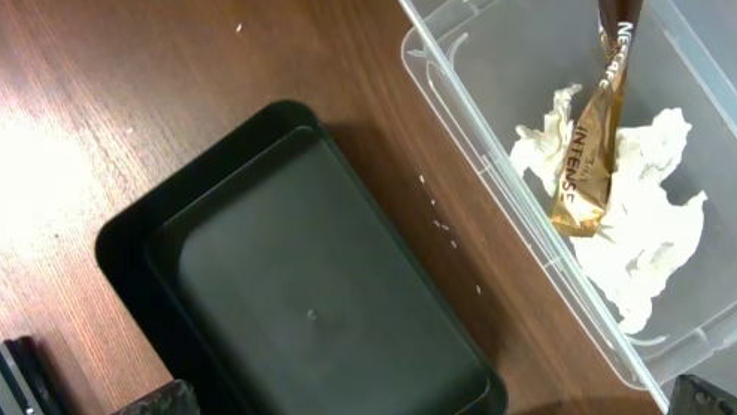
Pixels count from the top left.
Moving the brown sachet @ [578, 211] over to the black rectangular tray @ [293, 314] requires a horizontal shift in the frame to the left.
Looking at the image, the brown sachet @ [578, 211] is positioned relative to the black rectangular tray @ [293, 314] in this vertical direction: up.
